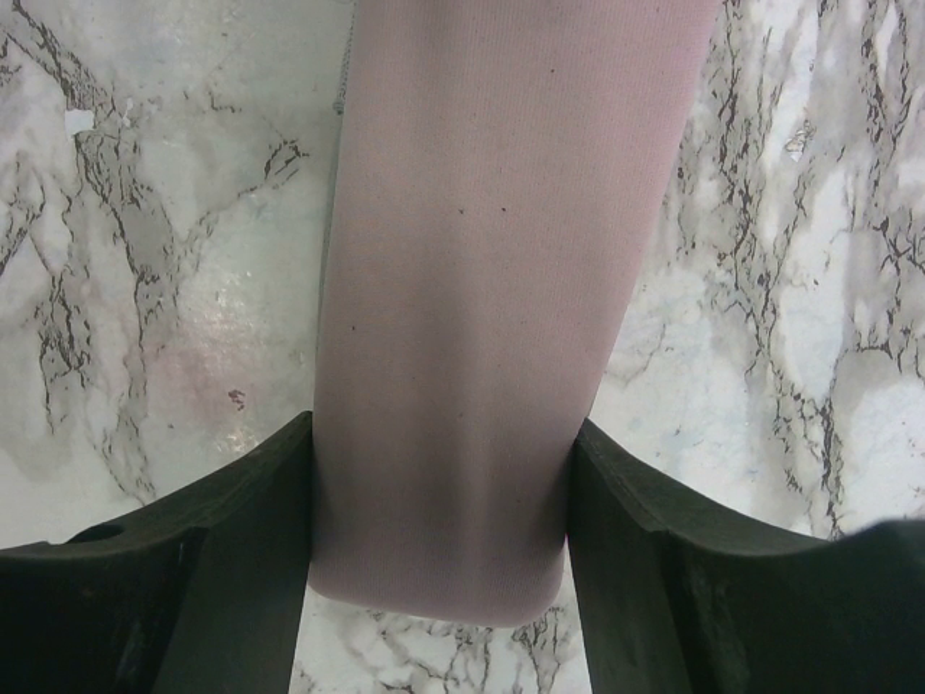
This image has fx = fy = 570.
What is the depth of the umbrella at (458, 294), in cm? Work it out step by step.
Real size: about 6.1 cm
Edge pixels: (323, 277), (622, 315)
Size in the image = sqrt((622 - 323)^2 + (315 - 277)^2) = 301 px
Depth = focal length * real size / size in the image = 570 * 6.1 / 301 = 11.6 cm
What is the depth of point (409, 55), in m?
0.102
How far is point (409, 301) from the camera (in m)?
0.112
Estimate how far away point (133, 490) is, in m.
0.169
